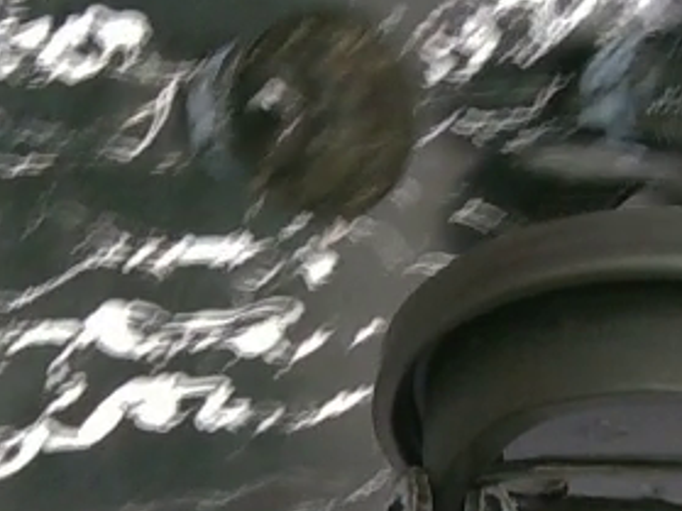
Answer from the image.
Input: Where along the depth axis is the point at 113,453, counting from the camera? Answer in cm. Roughly is fine. Just the number.
Output: 48
Input: What distance is the point at 270,118 from the camera at? Answer in cm. Roughly is fine. Just the number.
Output: 49
Input: i need the depth for the point at 226,231
Answer in cm. Roughly is fine. Just the number.
Output: 49
Input: How far is the point at 270,118 away from the point at 81,3? Answer in cm. Roughly is fine. Just the number.
Output: 10
Input: Give me the depth of the point at 543,174. Answer in cm. Roughly is fine. Just the number.
Output: 57
